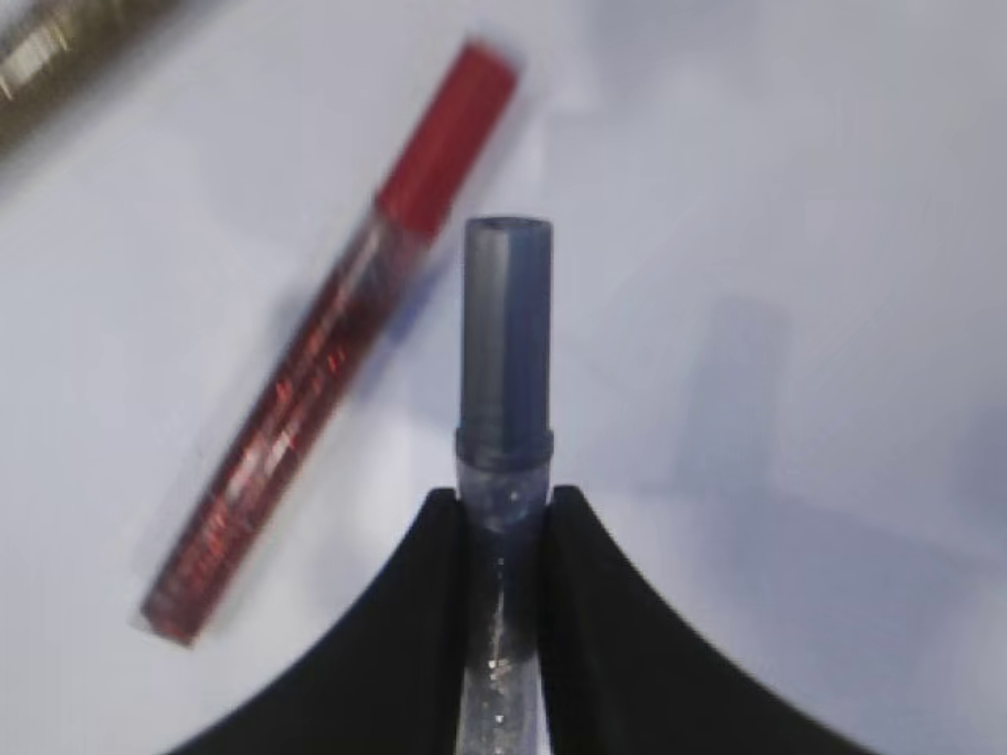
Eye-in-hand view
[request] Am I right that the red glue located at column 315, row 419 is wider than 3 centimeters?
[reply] no
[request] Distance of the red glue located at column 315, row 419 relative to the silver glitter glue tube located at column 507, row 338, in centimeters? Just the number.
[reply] 8.2
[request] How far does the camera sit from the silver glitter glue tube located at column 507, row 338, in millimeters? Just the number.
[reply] 97
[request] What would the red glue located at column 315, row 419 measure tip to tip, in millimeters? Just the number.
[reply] 146
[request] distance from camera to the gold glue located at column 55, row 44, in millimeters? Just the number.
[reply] 160
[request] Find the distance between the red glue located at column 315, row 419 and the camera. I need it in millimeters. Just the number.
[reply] 165
